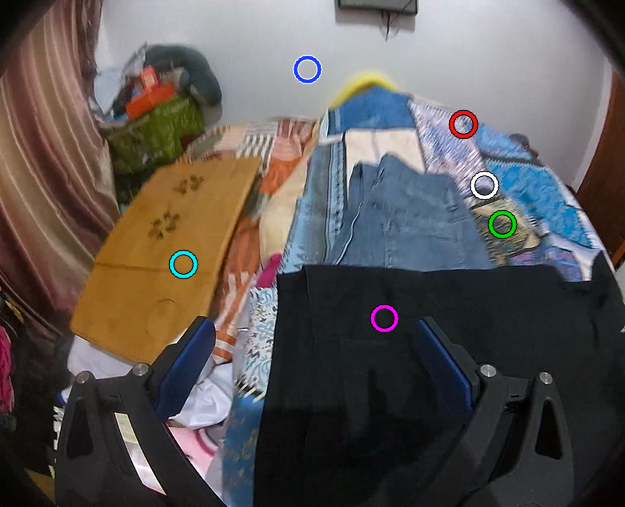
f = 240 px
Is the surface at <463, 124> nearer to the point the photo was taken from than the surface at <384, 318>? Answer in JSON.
{"value": false}
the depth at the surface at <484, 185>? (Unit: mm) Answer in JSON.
{"value_mm": 377}
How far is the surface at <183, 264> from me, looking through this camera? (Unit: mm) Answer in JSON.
{"value_mm": 349}
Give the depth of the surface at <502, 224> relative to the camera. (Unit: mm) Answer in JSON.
{"value_mm": 300}
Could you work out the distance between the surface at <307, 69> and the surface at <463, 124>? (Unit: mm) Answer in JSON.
{"value_mm": 937}
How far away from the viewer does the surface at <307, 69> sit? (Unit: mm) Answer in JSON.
{"value_mm": 1016}
